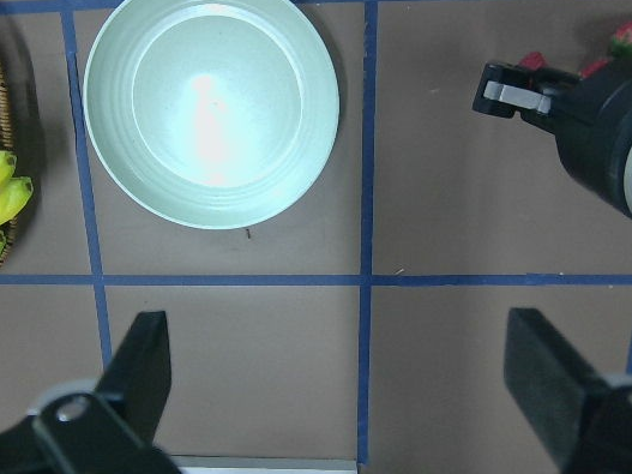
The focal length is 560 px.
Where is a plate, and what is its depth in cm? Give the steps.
Location: (212, 101)
Endpoints: (118, 7), (304, 193)
Size in pixels = sqrt((304 - 118)^2 + (193 - 7)^2) = 263 px
Physical size ≈ 19.7 cm
Distance from the camera = focal length * physical size / size in pixels = 560 * 19.7 / 263 = 41.9 cm
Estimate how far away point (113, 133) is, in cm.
44.6
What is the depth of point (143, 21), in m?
0.42
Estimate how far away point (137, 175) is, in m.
0.46
